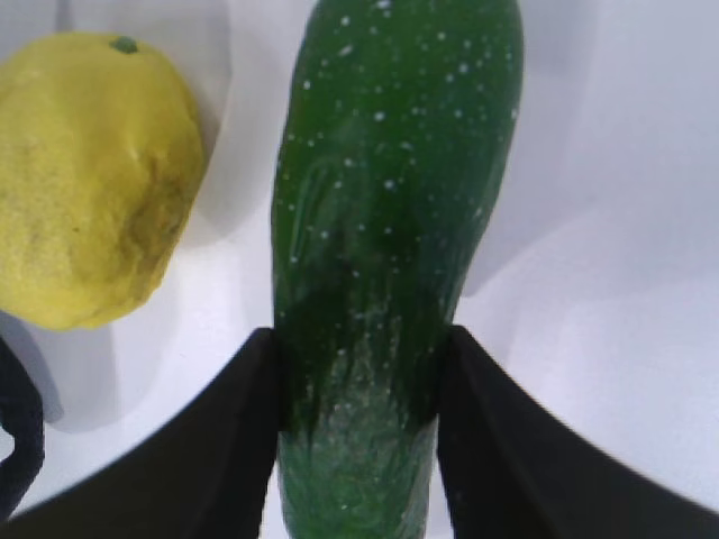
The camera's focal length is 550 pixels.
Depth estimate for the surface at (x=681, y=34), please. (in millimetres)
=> Depth: 105 mm.
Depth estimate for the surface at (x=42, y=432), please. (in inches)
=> That's 7.5 in.
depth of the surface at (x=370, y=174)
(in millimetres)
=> 87 mm from the camera.
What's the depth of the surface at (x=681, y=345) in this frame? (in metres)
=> 0.131 m from the camera.
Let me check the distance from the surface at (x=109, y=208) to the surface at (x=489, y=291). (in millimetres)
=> Just about 88 mm.
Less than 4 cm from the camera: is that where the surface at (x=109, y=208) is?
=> No
